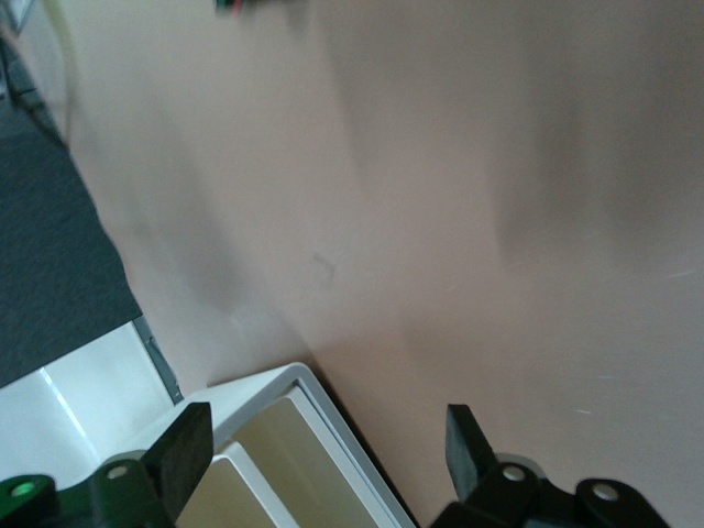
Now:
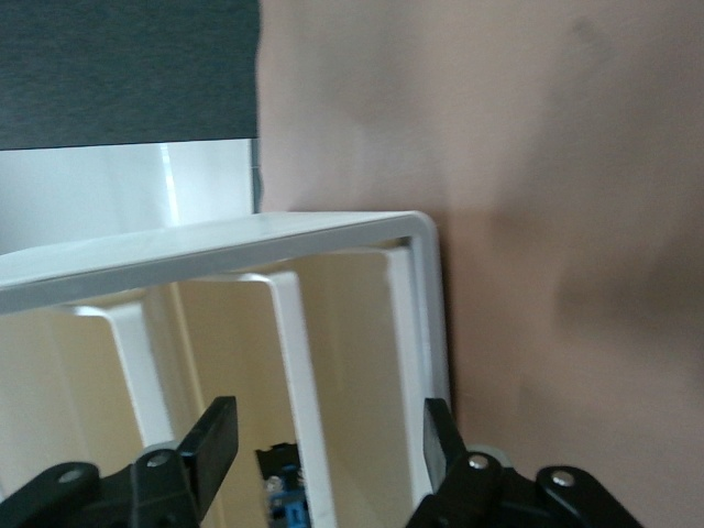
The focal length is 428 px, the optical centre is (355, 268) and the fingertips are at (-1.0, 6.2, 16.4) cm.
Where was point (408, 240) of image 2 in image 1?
[296, 381]
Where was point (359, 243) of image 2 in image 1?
[272, 397]
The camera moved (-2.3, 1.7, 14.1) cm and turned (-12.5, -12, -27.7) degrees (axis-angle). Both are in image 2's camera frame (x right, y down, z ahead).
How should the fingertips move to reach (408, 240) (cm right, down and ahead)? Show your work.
Same point in image 1: (296, 381)
Lens distortion: small
With the camera's turn undone = (296, 381) rotated by (12.5, 12, 27.7) degrees = (361, 270)
Shift in x = 361 − 408 = -47 px
Pixels from centre = 361 − 355 = 6 px
Depth = (focal length × move right − pixels from centre × move ahead) ÷ shift = (428 × (-2.3) − 6 × 14.1) ÷ (-47) = (-984.4 − 84.6) ÷ (-47) = -1069 ÷ (-47) = 22.7 cm
Right of the camera = (x − centre x) × depth ÷ focal length = (408 − 355) × 22.7 ÷ 428 = 2.8 cm
Down from the camera = (y − centre y) × depth ÷ focal length = (240 − 268) × 22.7 ÷ 428 = -1.5 cm
Offset = (right, down, depth) − fingertips = (2.8, -1.5, 22.7) − (-1.0, 6.2, 16.4) = (3.8, -7.7, 6.3) cm
Would closing now pinch that exact spot? no
